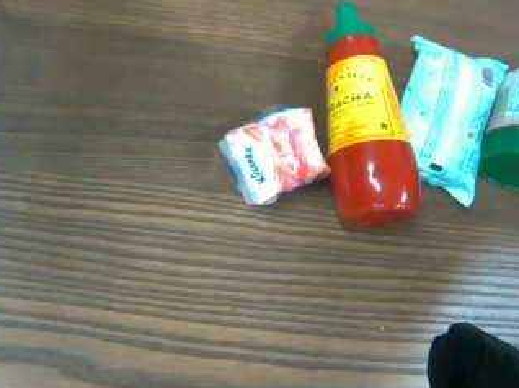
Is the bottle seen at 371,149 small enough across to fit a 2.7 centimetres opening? no
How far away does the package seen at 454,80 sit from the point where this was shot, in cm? 42.7 centimetres, roughly.
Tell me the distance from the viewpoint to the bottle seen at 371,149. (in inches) I'd estimate 14.5 inches.
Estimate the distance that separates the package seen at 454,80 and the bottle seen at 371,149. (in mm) roughly 120 millimetres
